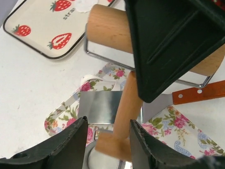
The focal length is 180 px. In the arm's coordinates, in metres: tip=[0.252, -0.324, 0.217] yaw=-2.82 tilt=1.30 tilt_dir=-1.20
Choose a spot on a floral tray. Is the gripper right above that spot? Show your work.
Floral tray: at (183, 128)
Going straight down, the gripper lands at: (117, 135)
Offset right in the picture ≈ 0.098 m
Offset up in the picture ≈ 0.043 m
Picture right, in the arm's axes = (cos(yaw), sin(yaw)) = (cos(-2.82), sin(-2.82)) = (-0.949, -0.316)
Picture up, in the arm's axes = (-sin(yaw), cos(yaw)) = (0.316, -0.949)
Move = offset right × picture right + offset up × picture up = 0.098 × (-0.949, -0.316) + 0.043 × (0.316, -0.949) = (-0.079, -0.072) m
Goal = tip + move = (0.252, -0.324) + (-0.079, -0.072) = (0.173, -0.396) m
Length of the move = √((-0.079)² + (-0.072)²) = 0.107 m
Lined up (within 0.02 m)? 0.107 ≥ 0.02, so no
